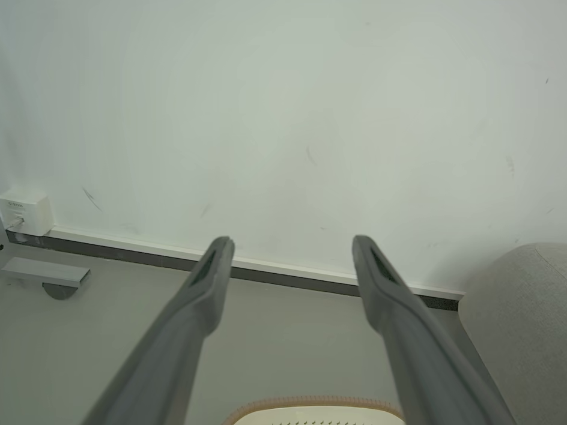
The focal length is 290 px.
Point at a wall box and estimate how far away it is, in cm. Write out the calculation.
Pixel: (25, 211)
Edges: (24, 233), (26, 189)
Size in the image = sqrt((26 - 24)**2 + (233 - 189)**2) = 44 px
True size ~ 10.3 cm
Depth = focal length * true size / size in the image = 290 * 10.3 / 44 = 67.9 cm
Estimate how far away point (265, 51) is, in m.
0.52
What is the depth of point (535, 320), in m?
0.48
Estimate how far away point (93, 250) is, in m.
0.74
